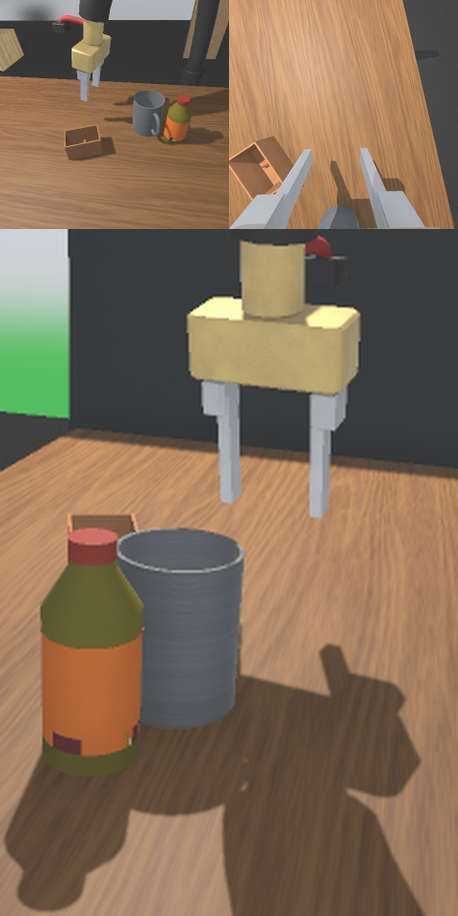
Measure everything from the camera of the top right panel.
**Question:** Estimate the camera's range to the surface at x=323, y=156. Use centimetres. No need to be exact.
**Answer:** 27 cm

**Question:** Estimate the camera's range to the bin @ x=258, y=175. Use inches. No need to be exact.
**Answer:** 10 in

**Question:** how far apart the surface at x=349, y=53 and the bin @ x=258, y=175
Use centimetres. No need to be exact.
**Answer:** 33 cm

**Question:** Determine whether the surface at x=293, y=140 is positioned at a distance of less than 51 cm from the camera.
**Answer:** yes

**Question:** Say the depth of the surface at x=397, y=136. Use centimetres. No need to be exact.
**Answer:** 28 cm

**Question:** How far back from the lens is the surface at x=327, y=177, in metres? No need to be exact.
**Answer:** 0.27 m

